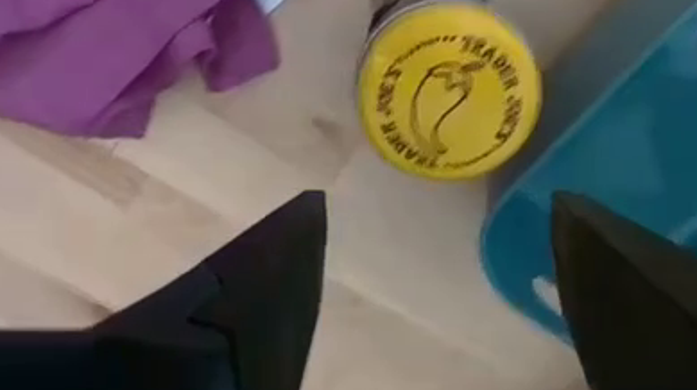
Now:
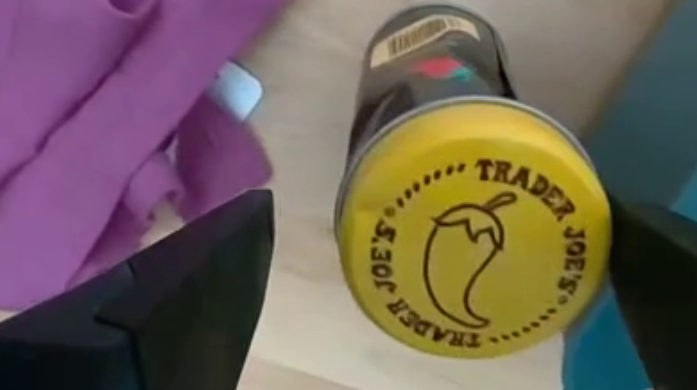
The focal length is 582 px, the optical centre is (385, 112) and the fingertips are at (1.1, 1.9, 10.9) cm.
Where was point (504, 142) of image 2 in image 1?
[483, 29]
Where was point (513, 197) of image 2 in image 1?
[480, 66]
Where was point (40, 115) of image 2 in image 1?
out of view
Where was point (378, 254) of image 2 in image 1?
[385, 87]
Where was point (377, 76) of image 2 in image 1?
out of view
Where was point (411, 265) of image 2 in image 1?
[405, 98]
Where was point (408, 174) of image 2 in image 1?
[417, 36]
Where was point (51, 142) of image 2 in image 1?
out of view
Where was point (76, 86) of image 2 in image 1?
out of view
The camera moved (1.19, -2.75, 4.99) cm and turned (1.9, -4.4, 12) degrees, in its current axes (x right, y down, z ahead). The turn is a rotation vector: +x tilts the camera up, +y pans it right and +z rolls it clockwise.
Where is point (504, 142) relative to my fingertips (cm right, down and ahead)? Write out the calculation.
In image 1: (483, 29)
Lens distortion: small
Corrected for the turn = (483, 29) rotated by (-1.9, 4.4, -12) degrees = (511, 24)
Parallax in y = 24 - 142 = -118 px
Pixels from centre = 24 - 112 = -88 px
Depth = (focal length * move down - pixels from centre * move ahead) / parallax = (582 * (-2.75) - (-88) * 4.99) / (-118) = (-1600.5 - (-439.12)) / (-118) = -1161.38 / (-118) = 9.8 cm
Right of the camera = (x - centre x) * depth / focal length = (504 - 385) * 9.8 / 582 = 2.0 cm
Down from the camera = (y - centre y) * depth / focal length = (142 - 112) * 9.8 / 582 = 0.5 cm
Offset = (right, down, depth) - fingertips = (2.0, 0.5, 9.8) - (1.1, 1.9, 10.9) = (0.9, -1.4, -1.1) cm
If I closed now, would that point be between the fingertips? maybe
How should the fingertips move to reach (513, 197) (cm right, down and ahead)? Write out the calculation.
In image 1: (480, 66)
Lens distortion: small
Corrected for the turn = (480, 66) rotated by (-1.9, 4.4, -12) degrees = (516, 61)
Parallax in y = 61 - 197 = -136 px
Pixels from centre = 61 - 112 = -51 px
Depth = (focal length * move down - pixels from centre * move ahead) / parallax = (582 * (-2.75) - (-51) * 4.99) / (-136) = (-1600.5 - (-254.49)) / (-136) = -1346.01 / (-136) = 9.9 cm
Right of the camera = (x - centre x) * depth / focal length = (513 - 385) * 9.9 / 582 = 2.2 cm
Down from the camera = (y - centre y) * depth / focal length = (197 - 112) * 9.9 / 582 = 1.4 cm
Offset = (right, down, depth) - fingertips = (2.2, 1.4, 9.9) - (1.1, 1.9, 10.9) = (1.1, -0.5, -1.0) cm
If I closed now, would that point be between the fingertips? yes
